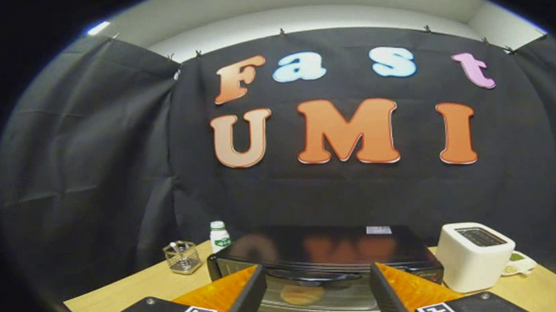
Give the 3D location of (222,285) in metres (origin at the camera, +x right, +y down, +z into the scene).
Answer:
(-0.037, 0.085, 0.109)

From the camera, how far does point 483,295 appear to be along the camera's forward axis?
0.149ft

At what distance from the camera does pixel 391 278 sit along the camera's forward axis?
9.9cm

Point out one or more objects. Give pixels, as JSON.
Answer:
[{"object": "bottle", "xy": [219, 236]}, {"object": "toaster oven", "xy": [324, 264]}, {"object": "white toaster", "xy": [474, 254]}]

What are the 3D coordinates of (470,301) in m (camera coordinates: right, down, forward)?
(0.080, 0.068, 0.046)

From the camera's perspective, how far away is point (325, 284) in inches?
10.11

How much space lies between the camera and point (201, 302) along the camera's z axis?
3.33 inches

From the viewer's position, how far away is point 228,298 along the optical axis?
9.4 cm

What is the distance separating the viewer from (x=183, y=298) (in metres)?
0.087

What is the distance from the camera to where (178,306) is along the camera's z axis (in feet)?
0.234

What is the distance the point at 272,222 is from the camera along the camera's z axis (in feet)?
2.683
